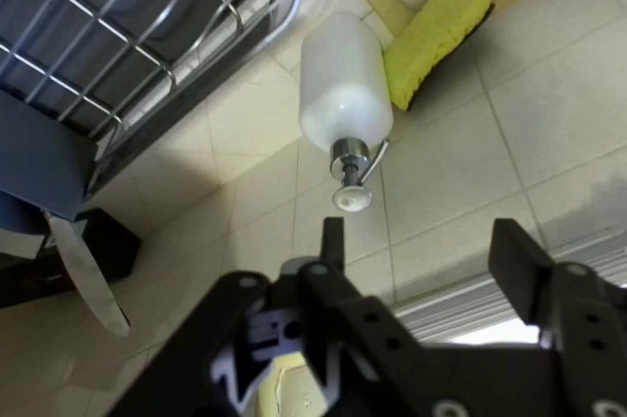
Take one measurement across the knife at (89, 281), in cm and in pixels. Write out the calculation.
Real span ≈ 12.3 cm
Edge pixels: (53, 215), (120, 336)
Span in pixels = √((120 − 53)² + (336 − 215)²) = 138 px
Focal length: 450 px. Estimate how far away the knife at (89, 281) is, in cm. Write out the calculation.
Depth = focal length × real span ÷ span in pixels = 450 × 12.3 ÷ 138 = 40.1 cm
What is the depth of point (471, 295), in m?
0.293
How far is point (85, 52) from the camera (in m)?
0.400
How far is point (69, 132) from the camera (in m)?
0.447
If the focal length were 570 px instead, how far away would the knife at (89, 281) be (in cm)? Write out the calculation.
Depth = focal length × real span ÷ span in pixels = 570 × 12.3 ÷ 138 = 50.8 cm
